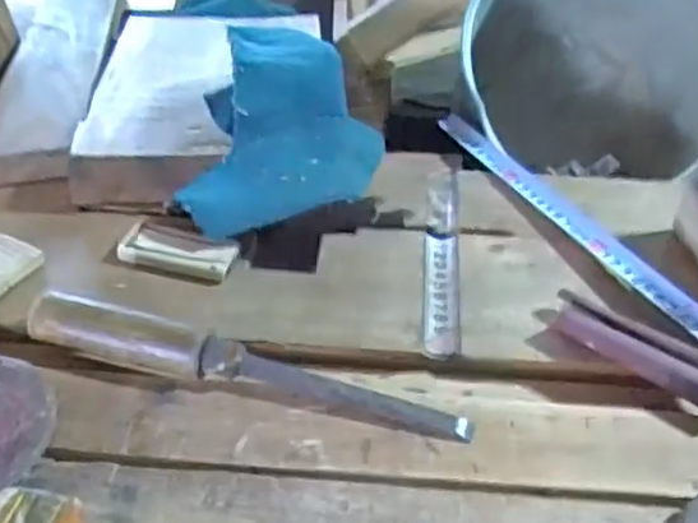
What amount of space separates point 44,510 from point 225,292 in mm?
173

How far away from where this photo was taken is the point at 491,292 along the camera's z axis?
1.576 feet

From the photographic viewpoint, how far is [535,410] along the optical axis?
413 millimetres

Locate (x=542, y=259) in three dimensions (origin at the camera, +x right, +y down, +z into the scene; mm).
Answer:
(130, -1, 506)

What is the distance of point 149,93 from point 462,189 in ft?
0.847

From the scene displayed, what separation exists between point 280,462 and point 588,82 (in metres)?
0.548

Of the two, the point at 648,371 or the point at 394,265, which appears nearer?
the point at 648,371

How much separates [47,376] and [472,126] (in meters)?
0.382

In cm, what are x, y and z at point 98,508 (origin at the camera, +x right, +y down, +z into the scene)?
(-12.1, 12.0, 36.8)

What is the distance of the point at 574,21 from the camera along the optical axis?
0.748 meters

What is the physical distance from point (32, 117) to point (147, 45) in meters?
0.143

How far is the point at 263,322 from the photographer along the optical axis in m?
0.460

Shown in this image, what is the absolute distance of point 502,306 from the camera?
1.544 ft

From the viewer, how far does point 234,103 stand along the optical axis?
0.505 m

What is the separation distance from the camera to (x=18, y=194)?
0.550 meters

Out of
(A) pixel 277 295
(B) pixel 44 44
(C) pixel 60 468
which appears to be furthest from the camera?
(B) pixel 44 44

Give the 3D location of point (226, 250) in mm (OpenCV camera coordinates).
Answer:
(-80, -7, 494)

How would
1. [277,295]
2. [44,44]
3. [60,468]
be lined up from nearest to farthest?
[60,468], [277,295], [44,44]

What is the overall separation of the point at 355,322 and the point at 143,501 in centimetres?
15.8

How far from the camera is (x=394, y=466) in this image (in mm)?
388

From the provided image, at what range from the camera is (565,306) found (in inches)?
17.97

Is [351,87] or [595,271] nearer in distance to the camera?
[595,271]

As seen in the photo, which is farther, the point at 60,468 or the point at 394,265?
the point at 394,265
